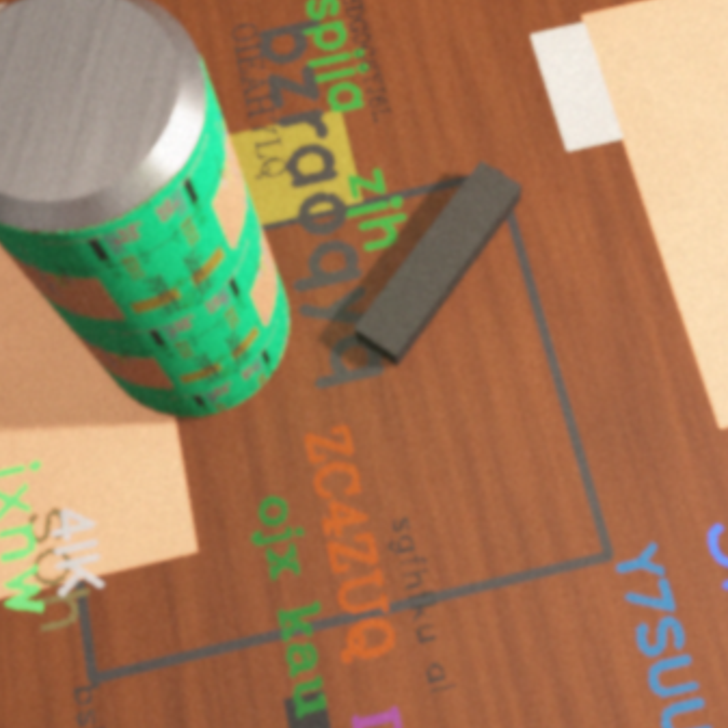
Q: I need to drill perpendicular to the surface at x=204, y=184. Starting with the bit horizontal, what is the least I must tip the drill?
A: 0°
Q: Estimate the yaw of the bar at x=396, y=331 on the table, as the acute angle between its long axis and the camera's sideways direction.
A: 54°
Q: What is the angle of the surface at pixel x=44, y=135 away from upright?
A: 90°
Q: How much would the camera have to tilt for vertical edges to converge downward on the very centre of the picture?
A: 18°
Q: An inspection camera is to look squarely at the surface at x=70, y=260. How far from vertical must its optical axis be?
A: 90°
